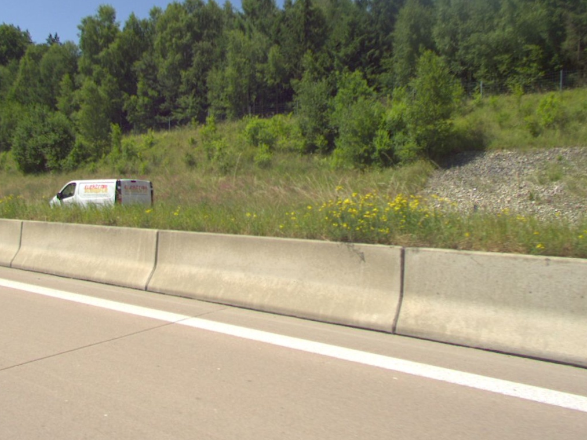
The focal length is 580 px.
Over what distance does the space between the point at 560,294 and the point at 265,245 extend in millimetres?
3010

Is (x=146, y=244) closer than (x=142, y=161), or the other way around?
(x=146, y=244)

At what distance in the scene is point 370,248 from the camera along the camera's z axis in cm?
624

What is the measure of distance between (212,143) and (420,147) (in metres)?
19.8

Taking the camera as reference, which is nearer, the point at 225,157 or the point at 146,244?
the point at 146,244

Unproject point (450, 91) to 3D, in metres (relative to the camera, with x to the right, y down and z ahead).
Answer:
(9.08, -7.42, 35.55)

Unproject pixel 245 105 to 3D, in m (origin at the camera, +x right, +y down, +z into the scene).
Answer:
(-4.77, -11.18, 57.19)

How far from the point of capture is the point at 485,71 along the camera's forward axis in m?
44.8

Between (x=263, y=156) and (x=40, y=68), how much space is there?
4813 centimetres

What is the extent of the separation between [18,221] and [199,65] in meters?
54.6

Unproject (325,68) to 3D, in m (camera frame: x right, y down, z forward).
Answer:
(2.94, -13.95, 54.95)

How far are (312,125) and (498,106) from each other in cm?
1215

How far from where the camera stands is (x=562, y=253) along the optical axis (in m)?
5.48

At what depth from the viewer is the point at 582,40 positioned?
43.4 metres

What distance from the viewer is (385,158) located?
3566 centimetres

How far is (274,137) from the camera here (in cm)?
4379

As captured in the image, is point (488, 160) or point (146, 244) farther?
point (488, 160)

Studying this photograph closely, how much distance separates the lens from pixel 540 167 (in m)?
32.0

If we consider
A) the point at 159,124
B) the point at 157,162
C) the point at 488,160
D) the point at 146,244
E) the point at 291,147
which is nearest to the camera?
the point at 146,244

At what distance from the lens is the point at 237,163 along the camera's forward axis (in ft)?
138

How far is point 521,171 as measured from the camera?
31908 millimetres

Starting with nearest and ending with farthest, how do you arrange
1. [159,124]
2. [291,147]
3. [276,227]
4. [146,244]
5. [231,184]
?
[276,227]
[146,244]
[231,184]
[291,147]
[159,124]

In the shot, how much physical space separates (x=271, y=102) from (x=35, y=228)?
51779mm
